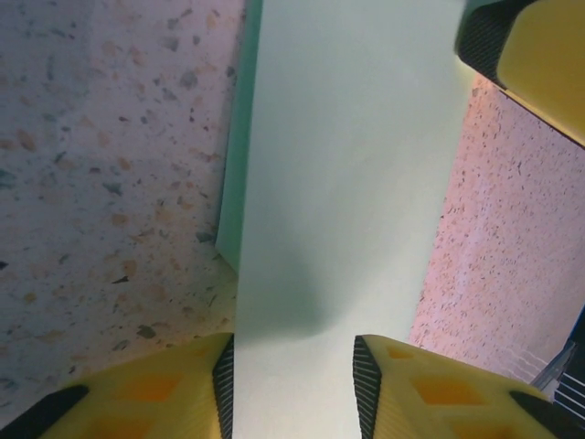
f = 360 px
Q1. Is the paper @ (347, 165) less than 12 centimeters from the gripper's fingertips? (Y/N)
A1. Y

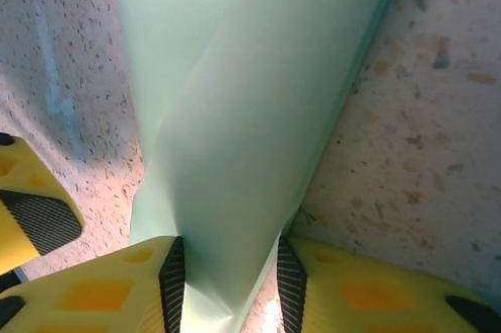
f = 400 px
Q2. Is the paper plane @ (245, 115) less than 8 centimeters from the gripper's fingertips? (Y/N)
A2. Y

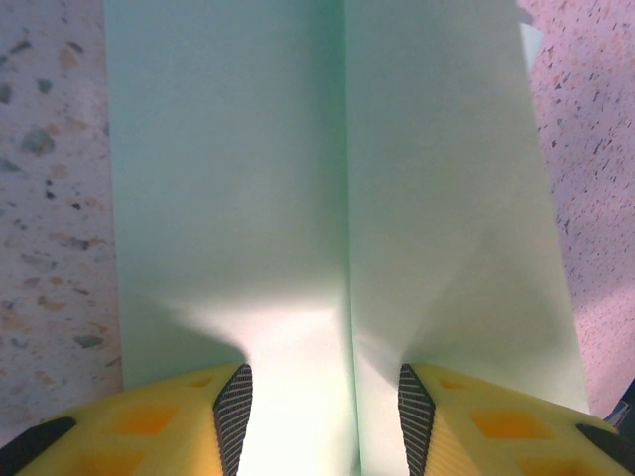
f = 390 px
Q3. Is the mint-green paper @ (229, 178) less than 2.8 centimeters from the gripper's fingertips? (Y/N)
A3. N

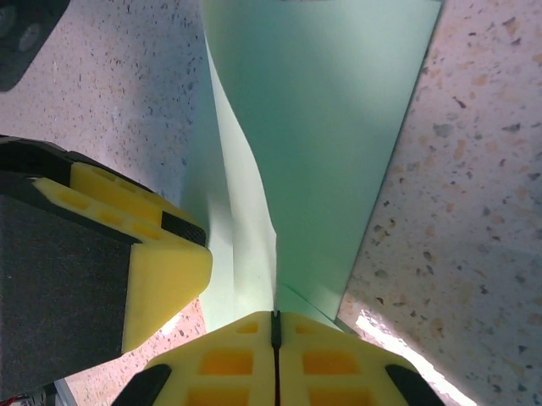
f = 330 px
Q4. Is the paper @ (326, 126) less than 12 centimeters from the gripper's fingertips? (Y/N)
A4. Y

